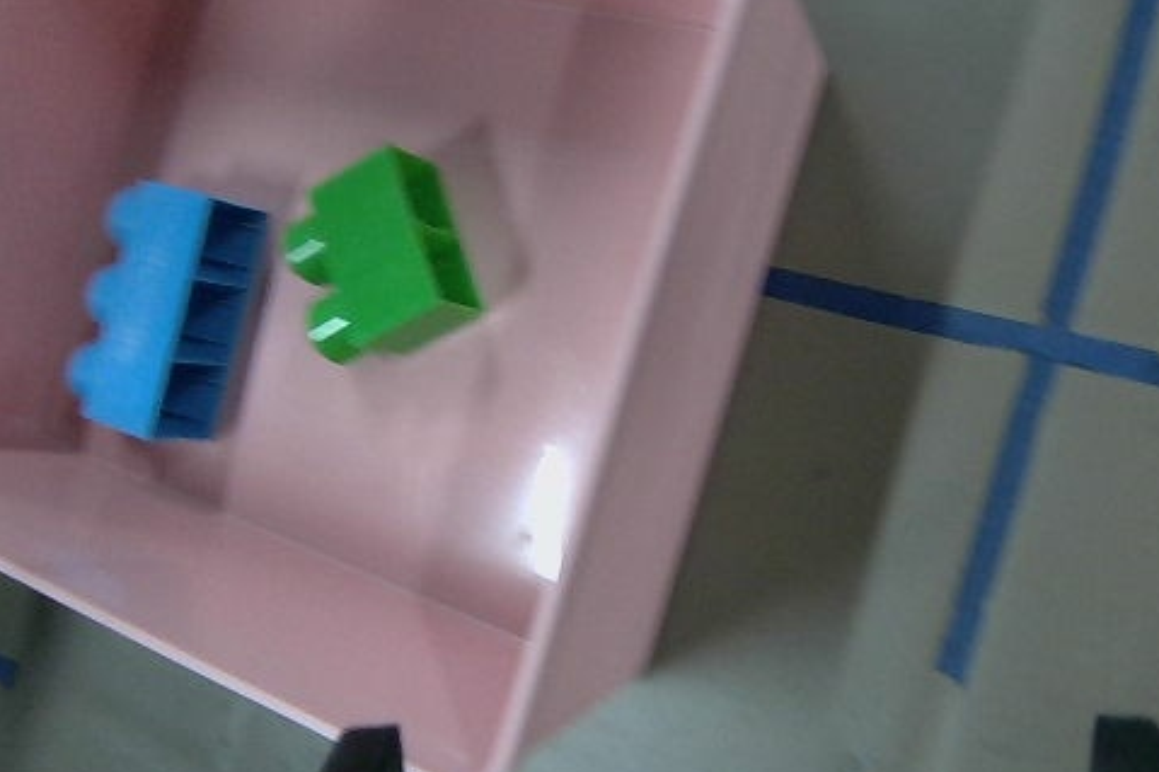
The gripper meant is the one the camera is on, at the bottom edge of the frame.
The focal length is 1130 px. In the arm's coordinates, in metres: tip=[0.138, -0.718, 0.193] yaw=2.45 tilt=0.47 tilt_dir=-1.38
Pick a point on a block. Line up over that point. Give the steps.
Block: pixel (173, 303)
Spot straight below the gripper: (943, 637)
Offset right in the picture ~ -0.269 m
Offset up in the picture ~ 0.121 m
Picture right, in the arm's axes = (cos(yaw), sin(yaw)) = (cos(2.45), sin(2.45)) = (-0.770, 0.638)
Picture up, in the arm's axes = (-sin(yaw), cos(yaw)) = (-0.638, -0.770)
Move = offset right * picture right + offset up * picture up = -0.269 * (-0.770, 0.638) + 0.121 * (-0.638, -0.770) = (0.130, -0.265) m
Target = tip + move = (0.138, -0.718) + (0.130, -0.265) = (0.268, -0.983) m
Length of the move = sqrt(0.130**2 + (-0.265)**2) = 0.295 m
Already lined up (within 0.02 m)? 0.295 >= 0.02, so no
